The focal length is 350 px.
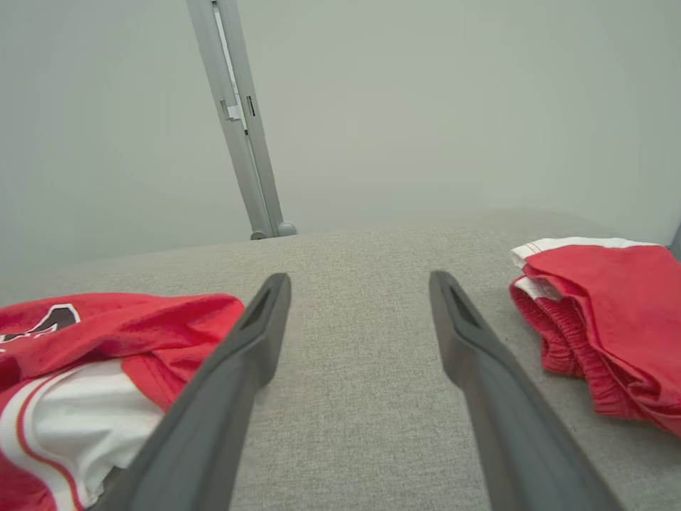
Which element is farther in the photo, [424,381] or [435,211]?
[435,211]

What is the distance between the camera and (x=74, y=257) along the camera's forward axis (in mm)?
778

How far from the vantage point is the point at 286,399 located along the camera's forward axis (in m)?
0.23

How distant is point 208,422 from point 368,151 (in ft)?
2.21

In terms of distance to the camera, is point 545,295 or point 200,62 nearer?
point 545,295

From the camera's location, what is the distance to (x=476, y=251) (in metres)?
0.37

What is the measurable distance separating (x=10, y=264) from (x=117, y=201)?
0.33m

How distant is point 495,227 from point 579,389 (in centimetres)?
23.1

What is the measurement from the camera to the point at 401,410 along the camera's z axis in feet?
0.72

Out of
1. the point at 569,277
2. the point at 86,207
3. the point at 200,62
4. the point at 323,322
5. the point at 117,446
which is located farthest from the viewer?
the point at 86,207

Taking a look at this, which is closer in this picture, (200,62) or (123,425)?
(123,425)

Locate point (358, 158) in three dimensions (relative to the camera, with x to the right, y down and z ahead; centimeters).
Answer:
(3.7, -19.2, 69.7)

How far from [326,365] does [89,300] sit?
18.6 centimetres

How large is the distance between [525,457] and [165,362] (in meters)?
0.20

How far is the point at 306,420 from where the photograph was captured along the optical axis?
0.22m

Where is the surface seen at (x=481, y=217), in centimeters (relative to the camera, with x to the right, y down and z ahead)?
(17.9, -4.8, 44.3)

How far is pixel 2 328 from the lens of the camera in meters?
0.27

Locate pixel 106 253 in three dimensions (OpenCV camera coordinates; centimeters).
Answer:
(-51.6, -0.3, 77.5)

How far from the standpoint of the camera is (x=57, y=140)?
64.9 centimetres

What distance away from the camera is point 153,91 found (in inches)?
24.11

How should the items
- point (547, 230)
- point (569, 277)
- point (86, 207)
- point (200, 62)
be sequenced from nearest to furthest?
point (569, 277), point (547, 230), point (200, 62), point (86, 207)

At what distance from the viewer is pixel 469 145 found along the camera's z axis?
68.1 centimetres

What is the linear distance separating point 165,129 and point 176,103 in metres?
0.05
